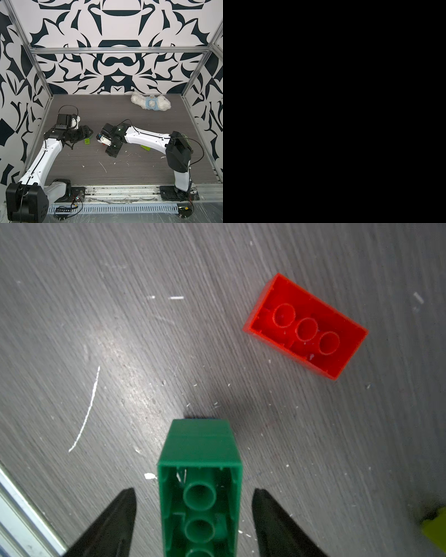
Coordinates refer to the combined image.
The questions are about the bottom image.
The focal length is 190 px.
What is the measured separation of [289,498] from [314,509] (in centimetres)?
2.6

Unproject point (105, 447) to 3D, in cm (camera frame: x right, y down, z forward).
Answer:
(-10.1, 4.6, 14.8)

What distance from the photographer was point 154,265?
0.121 meters

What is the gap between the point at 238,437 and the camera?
15.7 centimetres

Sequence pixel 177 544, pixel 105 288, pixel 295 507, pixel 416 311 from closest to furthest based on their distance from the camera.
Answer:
pixel 177 544
pixel 105 288
pixel 416 311
pixel 295 507

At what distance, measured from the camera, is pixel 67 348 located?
0.416 feet

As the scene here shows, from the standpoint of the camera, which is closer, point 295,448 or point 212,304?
point 212,304

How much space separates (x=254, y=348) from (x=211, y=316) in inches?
1.47

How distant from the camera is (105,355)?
0.430ft

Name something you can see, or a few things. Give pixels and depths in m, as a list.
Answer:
- grey counter (56, 339): 0.125 m

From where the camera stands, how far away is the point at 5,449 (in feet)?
0.459

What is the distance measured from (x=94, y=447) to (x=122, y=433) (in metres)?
0.028

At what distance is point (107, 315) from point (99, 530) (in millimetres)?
122

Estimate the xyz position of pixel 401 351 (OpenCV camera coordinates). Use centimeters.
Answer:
(12.6, -2.6, 15.3)

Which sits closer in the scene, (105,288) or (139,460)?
(105,288)

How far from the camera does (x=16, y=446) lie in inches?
5.51

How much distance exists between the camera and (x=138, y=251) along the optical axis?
11.8 centimetres

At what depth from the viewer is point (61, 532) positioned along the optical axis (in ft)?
0.540
